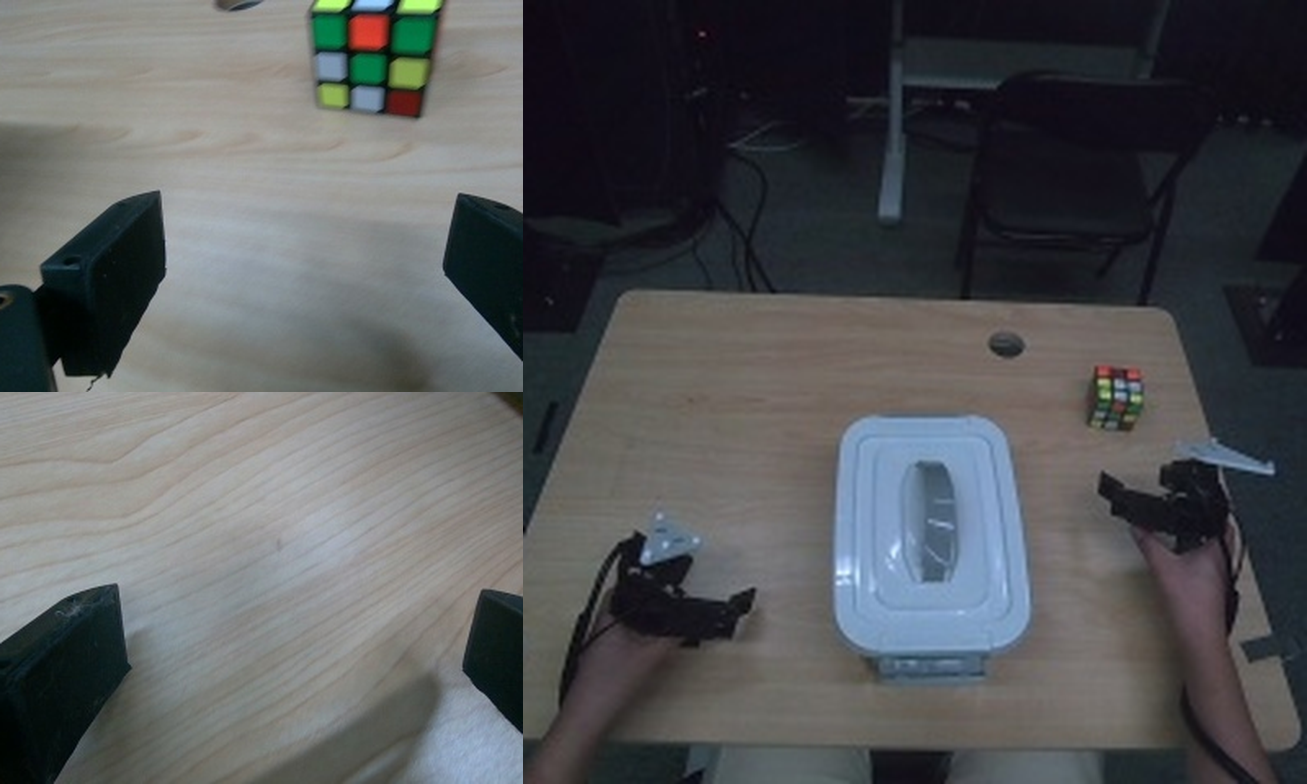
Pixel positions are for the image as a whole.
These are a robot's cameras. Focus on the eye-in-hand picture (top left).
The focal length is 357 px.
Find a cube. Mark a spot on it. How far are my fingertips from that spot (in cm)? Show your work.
Where the fingertips would meet: pixel (297, 216), depth ≈ 11.2 cm
Cube: pixel (371, 54), depth ≈ 16.8 cm
Forward = object depth - fingertip depth = 16.8 - 11.2 = 5.6 cm
Right of the fingertips ≈ 4.0 cm
Down from the fingertips ≈ -7.4 cm
Straight-line distance = √(forward² + right² + down²) = √(5.6² + 4.0² + (-7.4)²) = 10.1 cm
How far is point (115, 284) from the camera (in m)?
0.07
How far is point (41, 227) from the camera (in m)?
0.19
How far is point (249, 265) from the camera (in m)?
0.15
